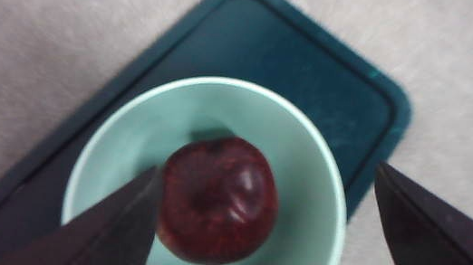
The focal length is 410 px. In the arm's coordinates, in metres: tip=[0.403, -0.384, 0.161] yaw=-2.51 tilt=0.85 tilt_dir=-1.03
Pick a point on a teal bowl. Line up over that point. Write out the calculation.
Teal bowl: pixel (311, 159)
Where the gripper would land: (257, 218)
Gap right in the image ≈ 0.028 m
Gap up in the image ≈ 0.029 m
Image right, in the arm's axes = (cos(yaw), sin(yaw)) = (cos(-2.51), sin(-2.51)) = (-0.807, -0.590)
Image up, in the arm's axes = (-sin(yaw), cos(yaw)) = (0.590, -0.807)
Move = gap right * image right + gap up * image up = 0.028 * (-0.807, -0.590) + 0.029 * (0.590, -0.807) = (-0.005, -0.040) m
Target = tip + move = (0.403, -0.384) + (-0.005, -0.040) = (0.398, -0.424) m
Distance to move = sqrt((-0.005)^2 + (-0.040)^2) = 0.040 m
Lined up to begin with (within 0.02 m)? 0.040 >= 0.02, so no
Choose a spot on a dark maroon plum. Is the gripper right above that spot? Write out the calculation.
Dark maroon plum: pixel (217, 199)
Where the gripper would land: (257, 218)
Gap right in the image ≈ -0.019 m
Gap up in the image ≈ 0.006 m
Image right, in the arm's axes = (cos(yaw), sin(yaw)) = (cos(-2.51), sin(-2.51)) = (-0.807, -0.590)
Image up, in the arm's axes = (-sin(yaw), cos(yaw)) = (0.590, -0.807)
Move = gap right * image right + gap up * image up = -0.019 * (-0.807, -0.590) + 0.006 * (0.590, -0.807) = (0.019, 0.006) m
Target = tip + move = (0.403, -0.384) + (0.019, 0.006) = (0.422, -0.378) m
Distance to move = sqrt(0.019^2 + 0.006^2) = 0.01992 m
Lined up (within 0.02 m)? 0.01992 < 0.02, so yes
